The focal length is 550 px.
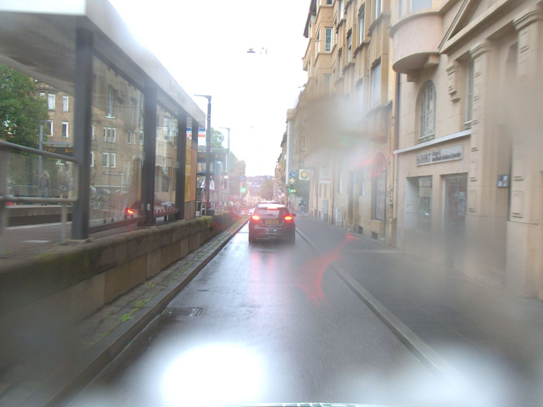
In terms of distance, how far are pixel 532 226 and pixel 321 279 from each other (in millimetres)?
4085

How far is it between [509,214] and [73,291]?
7.97 m

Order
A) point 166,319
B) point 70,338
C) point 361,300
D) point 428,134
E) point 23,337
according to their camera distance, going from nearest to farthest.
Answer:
point 23,337, point 70,338, point 166,319, point 361,300, point 428,134

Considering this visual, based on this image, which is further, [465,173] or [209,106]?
[209,106]

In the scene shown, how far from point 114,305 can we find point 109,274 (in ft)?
1.39

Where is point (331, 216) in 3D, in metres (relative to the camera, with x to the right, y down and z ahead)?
(3.79, 0.77, 34.78)

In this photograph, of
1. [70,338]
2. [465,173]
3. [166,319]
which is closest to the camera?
[70,338]

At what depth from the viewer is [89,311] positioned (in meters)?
6.13

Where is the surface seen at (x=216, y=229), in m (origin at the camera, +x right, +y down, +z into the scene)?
(-2.14, 0.98, 21.44)

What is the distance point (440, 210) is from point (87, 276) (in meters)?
10.2

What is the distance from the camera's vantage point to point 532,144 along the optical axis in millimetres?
8769

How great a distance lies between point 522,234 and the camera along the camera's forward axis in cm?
892

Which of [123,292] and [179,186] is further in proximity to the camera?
[179,186]

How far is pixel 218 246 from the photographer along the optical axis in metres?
17.3

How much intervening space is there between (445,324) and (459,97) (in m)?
7.18

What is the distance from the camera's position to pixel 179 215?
43.9 feet

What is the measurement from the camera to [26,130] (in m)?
47.7

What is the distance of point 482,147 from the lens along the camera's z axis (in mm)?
10844

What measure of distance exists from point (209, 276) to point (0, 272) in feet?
24.8

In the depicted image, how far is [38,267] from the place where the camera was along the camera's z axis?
4.56m

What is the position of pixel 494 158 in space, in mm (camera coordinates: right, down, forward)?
(4418, -838, 10747)

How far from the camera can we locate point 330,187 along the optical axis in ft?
129

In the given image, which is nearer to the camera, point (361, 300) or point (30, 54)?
point (30, 54)
